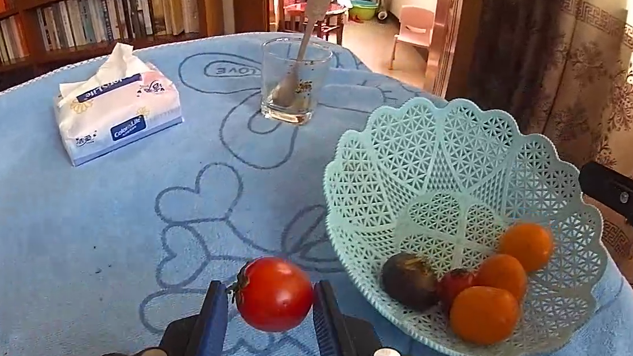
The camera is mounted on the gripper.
Input: To close the gap between the red tomato at column 273, row 293 and the tissue pack by moving only the red tomato at column 273, row 293, which way should the arm slide it in the image, right or left?
Output: left
Input: When resizing the outline of the tissue pack to match the red tomato at column 273, row 293, would a scale factor above 1 be an error?
Output: yes
Input: If the two were slid sideways, each keeping its distance from the camera, until they overlapped in the picture, which of the dark fruit at column 409, row 281 or the red tomato at column 273, row 293 would be on top?
Output: the red tomato
Input: Using column numbers that increase to the right, is the column of the red tomato at column 273, row 293 the bigger number compared with the tissue pack?
Output: yes
Input: A scan reads the image's pixels row by row starting from the bottom. Which does it reach first, the dark fruit at column 409, row 281 or the tissue pack?
Output: the dark fruit
